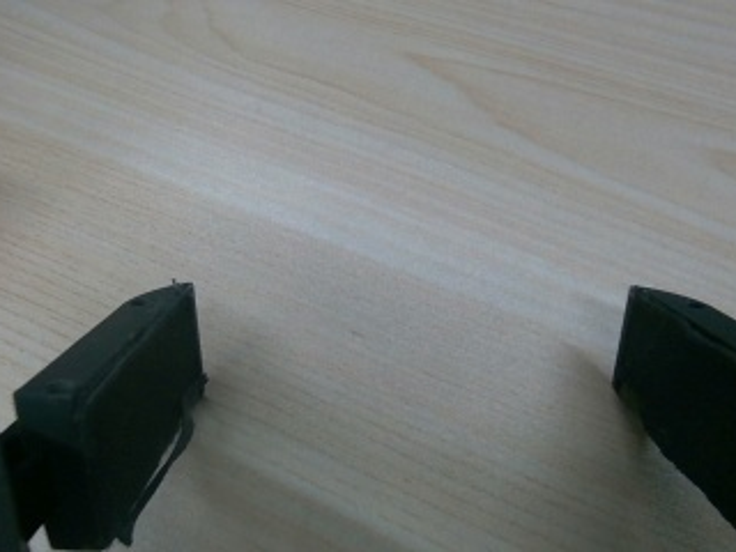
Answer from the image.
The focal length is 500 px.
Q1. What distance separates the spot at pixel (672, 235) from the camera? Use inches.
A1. Around 5in.

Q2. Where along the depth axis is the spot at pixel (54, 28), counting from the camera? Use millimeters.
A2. Around 155mm.

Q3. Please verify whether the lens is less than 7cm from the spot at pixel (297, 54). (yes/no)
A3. No.

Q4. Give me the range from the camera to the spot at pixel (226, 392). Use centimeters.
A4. Around 10cm.

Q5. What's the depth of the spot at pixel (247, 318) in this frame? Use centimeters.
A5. Around 11cm.

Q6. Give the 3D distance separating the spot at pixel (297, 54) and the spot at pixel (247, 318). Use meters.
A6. Around 0.09m.

